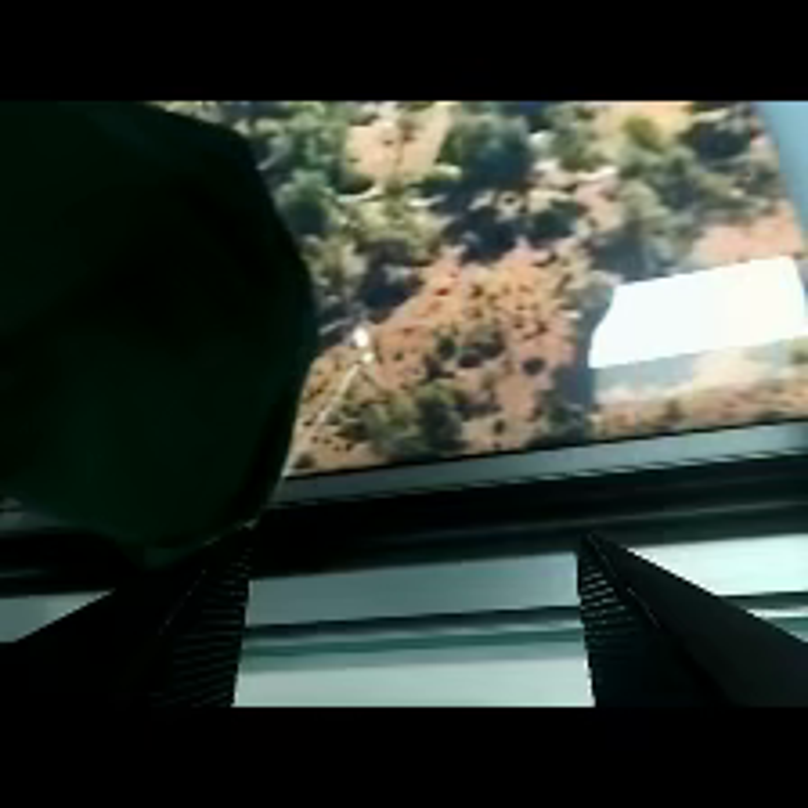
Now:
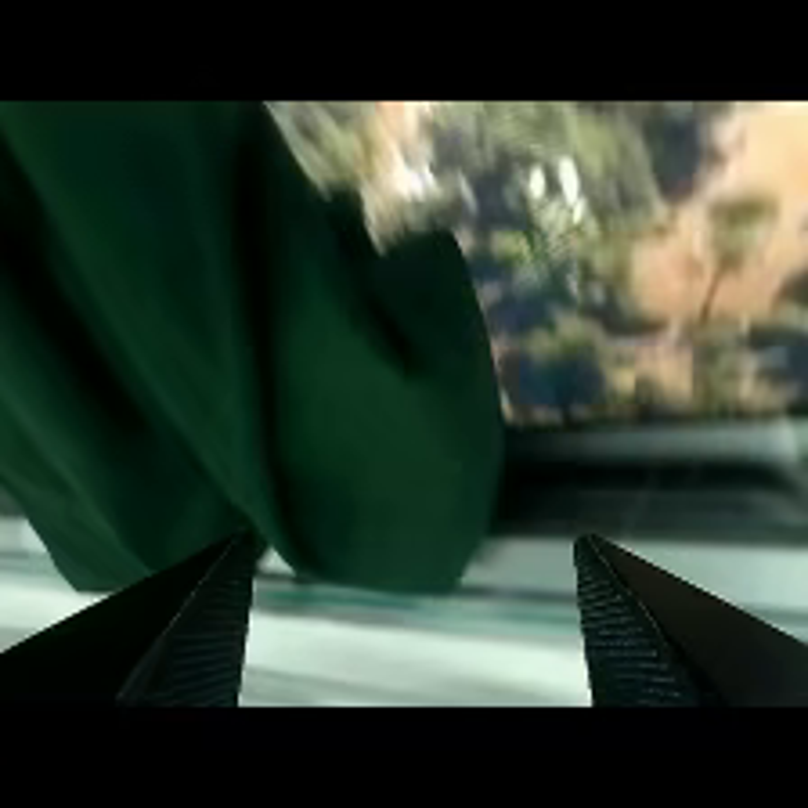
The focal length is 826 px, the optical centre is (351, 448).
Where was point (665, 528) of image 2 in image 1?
[535, 532]
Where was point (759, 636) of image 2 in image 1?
on the gripper
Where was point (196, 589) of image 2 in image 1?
on the gripper
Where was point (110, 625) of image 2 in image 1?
on the gripper
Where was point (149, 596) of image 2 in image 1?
on the gripper
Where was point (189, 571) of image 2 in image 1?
on the gripper
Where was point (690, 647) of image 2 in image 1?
on the gripper
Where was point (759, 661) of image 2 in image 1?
on the gripper
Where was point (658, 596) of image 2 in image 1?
on the gripper
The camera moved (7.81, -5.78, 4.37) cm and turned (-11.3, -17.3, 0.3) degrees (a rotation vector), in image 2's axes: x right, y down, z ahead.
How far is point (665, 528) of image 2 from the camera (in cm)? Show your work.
Match in image 1: (535, 532)
Lens distortion: small
Without the rotation = (535, 532) rotated by (11.3, 17.3, -0.3) degrees = (826, 366)
Disparity in y = 366 - 528 = -162 px
Pixels from centre = 366 - 448 = -82 px
Depth = (focal length * move down - pixels from centre * move ahead) / disparity = (826 * (-5.78) - (-82) * 4.37) / (-162) = (-4774.28 - (-358.34)) / (-162) = -4415.94 / (-162) = 27.3 cm
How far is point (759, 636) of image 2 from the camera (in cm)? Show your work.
Match in image 1: it moves with the camera, so can't triangulate
Depth ≈ 12.1 cm
